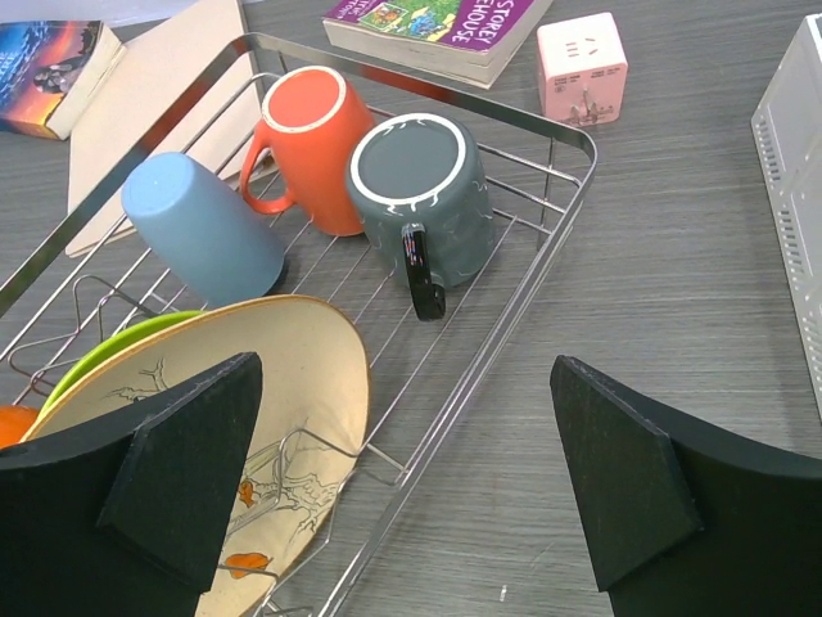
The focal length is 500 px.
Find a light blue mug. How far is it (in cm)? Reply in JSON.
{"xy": [212, 241], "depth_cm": 32.7}
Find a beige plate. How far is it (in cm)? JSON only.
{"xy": [310, 347], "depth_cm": 25.6}
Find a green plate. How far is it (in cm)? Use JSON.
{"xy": [126, 333], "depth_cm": 25.3}
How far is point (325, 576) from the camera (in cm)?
31.9
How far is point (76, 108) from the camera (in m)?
0.573
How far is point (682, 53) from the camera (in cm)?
42.9
